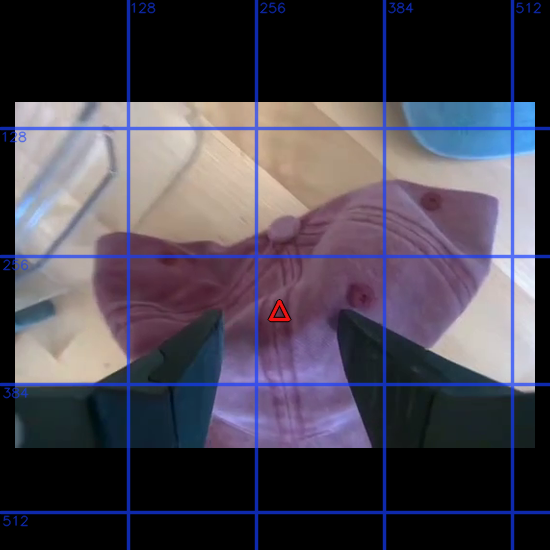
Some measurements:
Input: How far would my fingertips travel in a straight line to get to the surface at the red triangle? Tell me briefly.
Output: That's about 0.015m.
